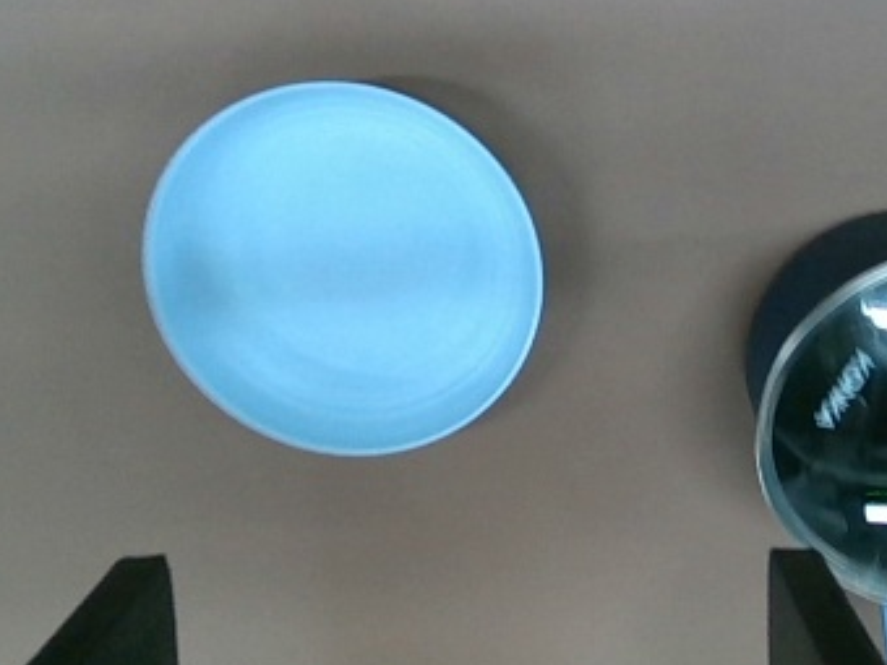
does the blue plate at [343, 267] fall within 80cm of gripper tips yes
